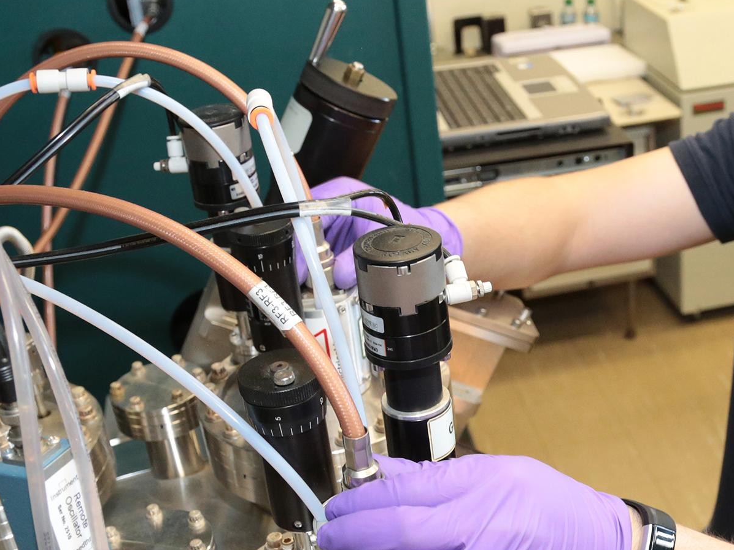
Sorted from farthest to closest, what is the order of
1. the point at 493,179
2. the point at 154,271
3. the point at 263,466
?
the point at 493,179
the point at 154,271
the point at 263,466

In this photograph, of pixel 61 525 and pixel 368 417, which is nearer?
pixel 61 525

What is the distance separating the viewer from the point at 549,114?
95.4 inches

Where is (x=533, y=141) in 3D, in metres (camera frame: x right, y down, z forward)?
(0.41, -0.33, 2.47)

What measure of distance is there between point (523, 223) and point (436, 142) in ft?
0.84

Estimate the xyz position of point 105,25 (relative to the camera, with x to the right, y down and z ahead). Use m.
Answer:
(-0.31, -0.30, 1.28)

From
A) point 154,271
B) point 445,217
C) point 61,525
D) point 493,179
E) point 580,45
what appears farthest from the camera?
point 580,45

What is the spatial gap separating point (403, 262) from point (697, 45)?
216 cm

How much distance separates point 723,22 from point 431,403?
2.16 metres

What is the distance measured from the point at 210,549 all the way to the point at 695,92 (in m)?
2.05

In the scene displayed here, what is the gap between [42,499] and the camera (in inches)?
24.5

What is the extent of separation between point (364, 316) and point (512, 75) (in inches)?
86.4

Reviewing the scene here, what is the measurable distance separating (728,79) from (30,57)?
5.83 ft

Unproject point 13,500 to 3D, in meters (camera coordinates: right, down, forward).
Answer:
(-0.23, 0.15, 0.73)

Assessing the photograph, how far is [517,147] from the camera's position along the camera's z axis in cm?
244

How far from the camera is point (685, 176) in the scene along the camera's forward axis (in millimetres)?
1199

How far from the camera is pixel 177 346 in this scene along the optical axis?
1.47 m

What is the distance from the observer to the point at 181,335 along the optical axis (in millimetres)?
1451

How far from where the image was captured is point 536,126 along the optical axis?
2.41m

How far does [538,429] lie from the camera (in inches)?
101

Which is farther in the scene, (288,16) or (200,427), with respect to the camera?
(288,16)

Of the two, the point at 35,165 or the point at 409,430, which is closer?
the point at 409,430

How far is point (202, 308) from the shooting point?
42.7 inches
